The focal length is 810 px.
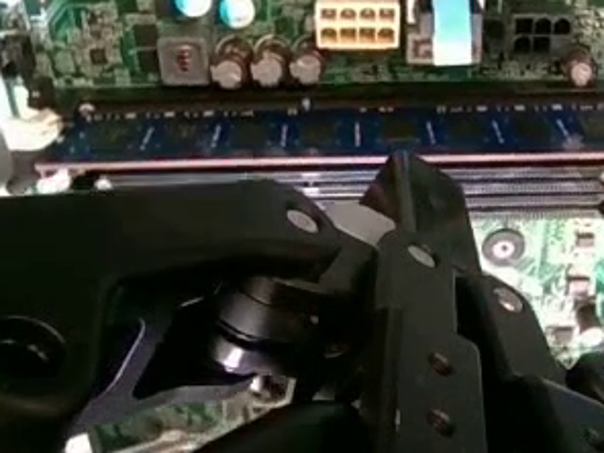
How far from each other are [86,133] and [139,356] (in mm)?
100

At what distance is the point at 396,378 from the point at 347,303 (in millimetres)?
27

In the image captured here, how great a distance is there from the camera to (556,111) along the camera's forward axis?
0.19 metres

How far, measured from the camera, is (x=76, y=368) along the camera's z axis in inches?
2.85

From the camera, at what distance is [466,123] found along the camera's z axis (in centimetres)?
18.0

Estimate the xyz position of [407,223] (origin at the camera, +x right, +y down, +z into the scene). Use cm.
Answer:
(1.8, 0.0, 13.5)

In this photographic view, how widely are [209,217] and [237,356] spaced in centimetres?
1.9

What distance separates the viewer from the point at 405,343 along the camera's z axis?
0.09 metres

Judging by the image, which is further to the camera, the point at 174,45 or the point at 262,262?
the point at 174,45

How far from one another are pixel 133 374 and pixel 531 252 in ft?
0.49

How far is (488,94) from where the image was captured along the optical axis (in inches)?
7.49

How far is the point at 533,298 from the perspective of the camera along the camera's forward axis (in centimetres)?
22.9

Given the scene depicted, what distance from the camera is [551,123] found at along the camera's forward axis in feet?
0.59

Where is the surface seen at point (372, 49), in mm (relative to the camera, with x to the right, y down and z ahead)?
(17, -42, 191)

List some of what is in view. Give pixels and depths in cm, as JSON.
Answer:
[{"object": "ram", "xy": [345, 127], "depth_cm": 18.0}]

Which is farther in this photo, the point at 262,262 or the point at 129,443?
the point at 129,443

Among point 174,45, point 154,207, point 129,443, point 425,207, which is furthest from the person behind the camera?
point 129,443

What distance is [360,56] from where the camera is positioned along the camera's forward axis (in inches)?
7.54
